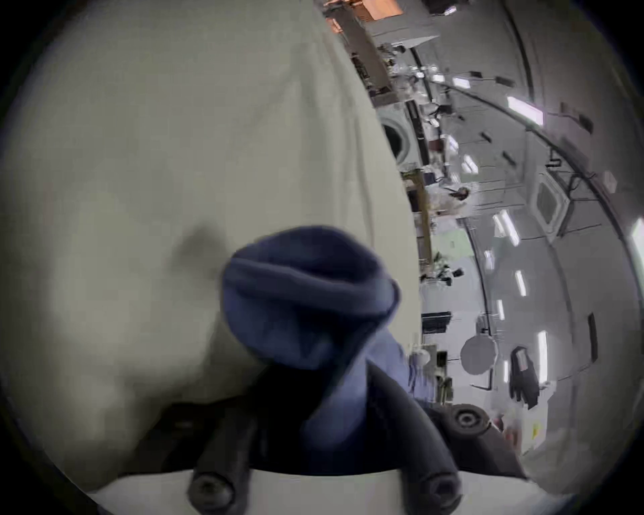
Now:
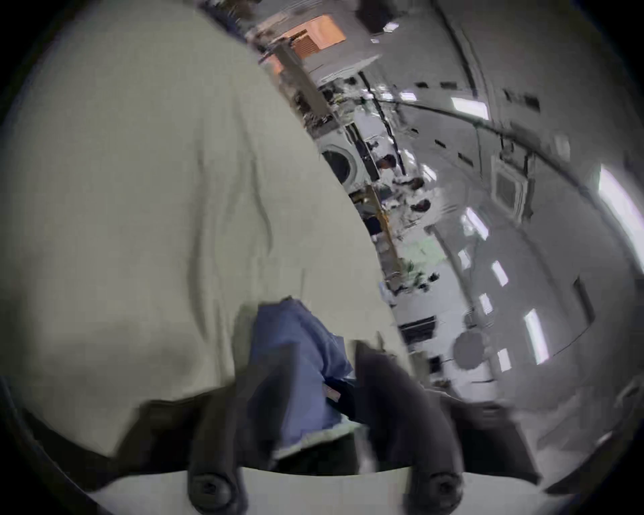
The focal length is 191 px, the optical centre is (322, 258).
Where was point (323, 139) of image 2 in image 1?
[379, 111]
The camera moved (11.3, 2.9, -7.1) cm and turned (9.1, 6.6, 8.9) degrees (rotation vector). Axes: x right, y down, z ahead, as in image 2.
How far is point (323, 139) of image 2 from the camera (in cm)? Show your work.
In image 1: (379, 111)
Lens distortion: too large to triangulate
Depth ≈ 132.7 cm
